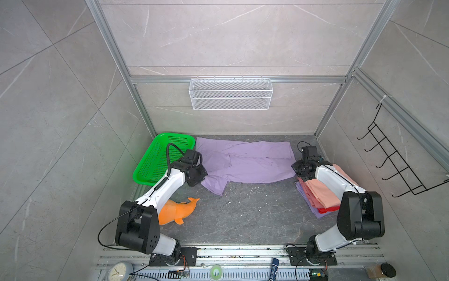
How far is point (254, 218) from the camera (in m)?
0.861
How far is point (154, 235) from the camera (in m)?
0.454
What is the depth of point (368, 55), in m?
0.830
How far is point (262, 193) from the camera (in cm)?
94.5
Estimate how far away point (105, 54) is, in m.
0.809
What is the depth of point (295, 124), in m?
1.197
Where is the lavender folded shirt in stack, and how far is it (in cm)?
(320, 216), 85.8 cm
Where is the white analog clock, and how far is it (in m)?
(123, 271), 0.681 m
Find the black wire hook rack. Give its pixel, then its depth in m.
(376, 130), 0.759 m
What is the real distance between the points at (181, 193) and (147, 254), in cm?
50.9
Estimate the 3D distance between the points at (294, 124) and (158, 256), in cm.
109.1
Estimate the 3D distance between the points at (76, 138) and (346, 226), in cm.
93.6
